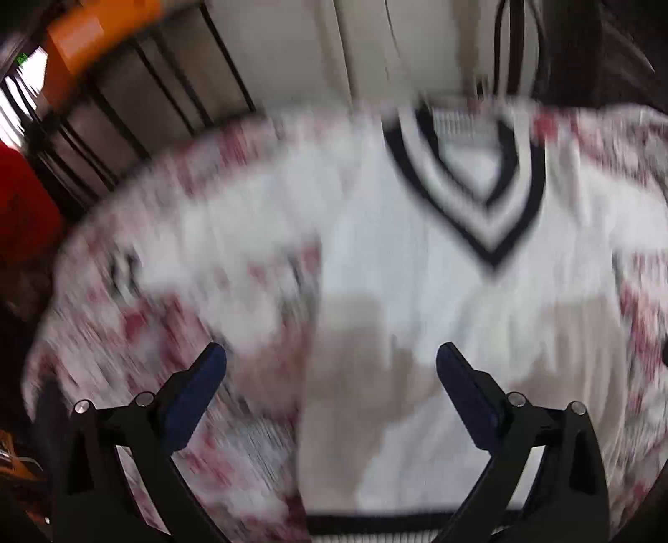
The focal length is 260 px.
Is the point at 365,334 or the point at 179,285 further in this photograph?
the point at 179,285

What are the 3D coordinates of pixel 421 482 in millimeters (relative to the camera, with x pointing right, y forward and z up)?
(86, 170, -193)

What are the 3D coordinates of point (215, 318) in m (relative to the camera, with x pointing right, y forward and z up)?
(-0.130, 0.267, -0.048)

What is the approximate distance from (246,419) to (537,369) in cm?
30.3

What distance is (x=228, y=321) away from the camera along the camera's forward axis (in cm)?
26.3

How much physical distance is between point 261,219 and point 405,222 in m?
0.171

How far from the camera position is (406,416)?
0.665 ft

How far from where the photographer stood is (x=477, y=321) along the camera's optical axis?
0.211m

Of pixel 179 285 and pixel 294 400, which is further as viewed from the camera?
pixel 179 285

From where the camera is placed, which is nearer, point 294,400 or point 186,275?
point 294,400

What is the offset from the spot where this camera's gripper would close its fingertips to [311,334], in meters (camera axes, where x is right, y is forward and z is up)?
(-0.018, 0.118, -0.023)

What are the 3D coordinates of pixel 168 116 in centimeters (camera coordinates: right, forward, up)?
(-57.7, 64.4, 57.1)

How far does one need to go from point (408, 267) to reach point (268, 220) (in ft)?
0.566

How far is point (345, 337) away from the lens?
243 mm

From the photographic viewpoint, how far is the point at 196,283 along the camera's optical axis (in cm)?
28.5

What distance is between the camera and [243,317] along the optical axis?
263 millimetres

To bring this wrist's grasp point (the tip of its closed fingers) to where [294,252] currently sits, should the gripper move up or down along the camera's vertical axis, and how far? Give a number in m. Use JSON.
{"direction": "up", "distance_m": 0.061}

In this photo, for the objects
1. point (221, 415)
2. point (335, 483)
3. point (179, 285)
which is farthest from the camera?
point (179, 285)

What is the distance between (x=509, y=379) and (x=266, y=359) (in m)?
0.243

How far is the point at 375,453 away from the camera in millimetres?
194

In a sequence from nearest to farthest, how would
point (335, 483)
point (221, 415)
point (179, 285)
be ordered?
1. point (335, 483)
2. point (221, 415)
3. point (179, 285)

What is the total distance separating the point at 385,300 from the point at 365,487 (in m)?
0.189

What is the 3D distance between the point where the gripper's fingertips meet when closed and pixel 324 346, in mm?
118

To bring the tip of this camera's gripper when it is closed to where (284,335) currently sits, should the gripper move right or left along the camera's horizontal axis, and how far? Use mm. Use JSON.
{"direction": "left", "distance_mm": 46}

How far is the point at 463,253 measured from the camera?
0.239 meters

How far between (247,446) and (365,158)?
1.211 feet

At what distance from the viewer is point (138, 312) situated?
28.5 cm
